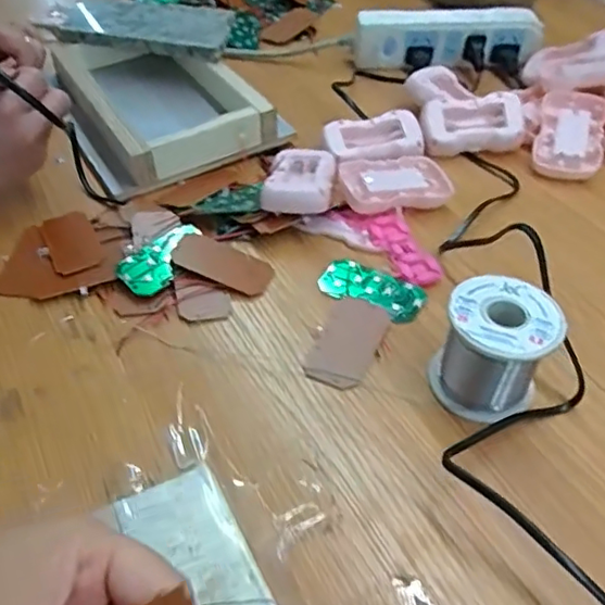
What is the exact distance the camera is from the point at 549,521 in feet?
1.114

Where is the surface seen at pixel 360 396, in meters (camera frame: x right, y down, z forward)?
(0.035, 0.059, 0.393)

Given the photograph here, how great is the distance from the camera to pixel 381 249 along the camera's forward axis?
0.488m

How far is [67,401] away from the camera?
384 mm

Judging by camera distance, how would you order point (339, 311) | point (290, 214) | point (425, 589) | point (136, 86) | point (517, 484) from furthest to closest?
point (136, 86) > point (290, 214) > point (339, 311) > point (517, 484) > point (425, 589)

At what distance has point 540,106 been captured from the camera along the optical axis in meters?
0.593

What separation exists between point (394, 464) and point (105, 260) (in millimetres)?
258

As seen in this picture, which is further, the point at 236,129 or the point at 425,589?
the point at 236,129

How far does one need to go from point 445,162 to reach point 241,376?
0.298 metres

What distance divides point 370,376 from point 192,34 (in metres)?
0.431

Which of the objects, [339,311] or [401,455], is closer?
[401,455]

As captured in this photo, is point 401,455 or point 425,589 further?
point 401,455

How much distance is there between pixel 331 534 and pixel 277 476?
0.044 m

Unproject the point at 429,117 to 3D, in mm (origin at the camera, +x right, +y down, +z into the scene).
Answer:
(111, -163, 576)

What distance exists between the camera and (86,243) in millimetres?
477

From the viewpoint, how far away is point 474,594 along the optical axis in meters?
0.313

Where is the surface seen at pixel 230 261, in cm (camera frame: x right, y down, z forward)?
(-5.4, -3.1, 47.3)

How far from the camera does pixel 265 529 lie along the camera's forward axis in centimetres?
33.1

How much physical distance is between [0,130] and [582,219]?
18.11 inches

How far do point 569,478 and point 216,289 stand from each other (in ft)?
0.835

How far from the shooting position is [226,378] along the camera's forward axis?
1.313ft

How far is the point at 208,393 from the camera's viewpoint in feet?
1.288

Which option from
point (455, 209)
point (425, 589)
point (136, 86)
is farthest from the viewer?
point (136, 86)
